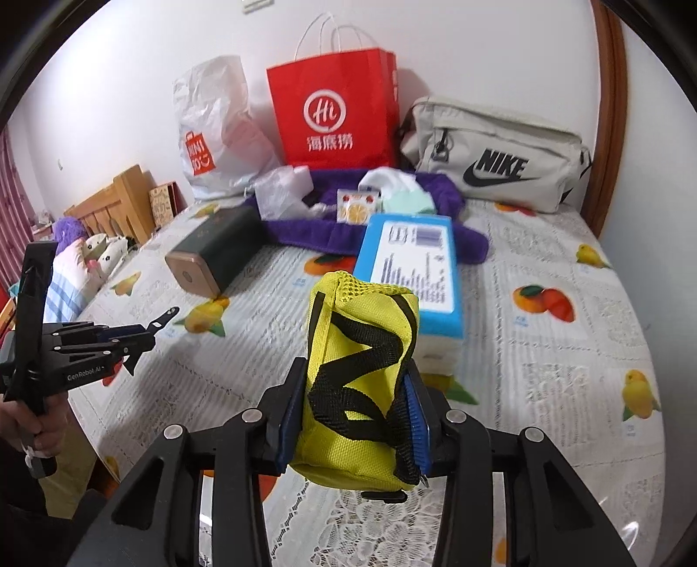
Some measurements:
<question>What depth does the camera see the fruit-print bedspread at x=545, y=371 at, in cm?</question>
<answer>19.0</answer>
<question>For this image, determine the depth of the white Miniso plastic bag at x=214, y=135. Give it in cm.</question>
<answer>40.8</answer>
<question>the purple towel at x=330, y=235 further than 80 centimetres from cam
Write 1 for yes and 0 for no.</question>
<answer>0</answer>
